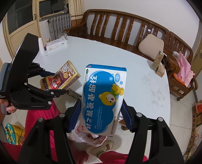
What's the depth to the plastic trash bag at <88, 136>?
535 millimetres, roughly.
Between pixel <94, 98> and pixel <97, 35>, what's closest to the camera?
That's pixel <94, 98>.
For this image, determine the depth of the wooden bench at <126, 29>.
That's 1113 millimetres.
